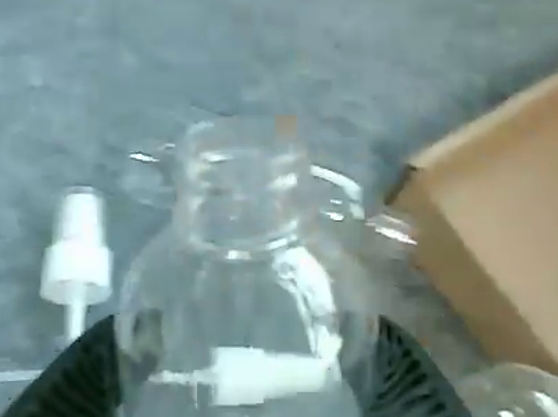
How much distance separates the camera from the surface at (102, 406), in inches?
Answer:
~3.7in
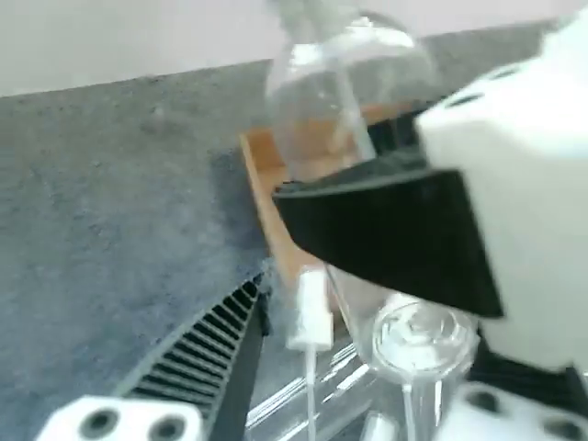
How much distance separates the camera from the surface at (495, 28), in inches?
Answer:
~18.4in
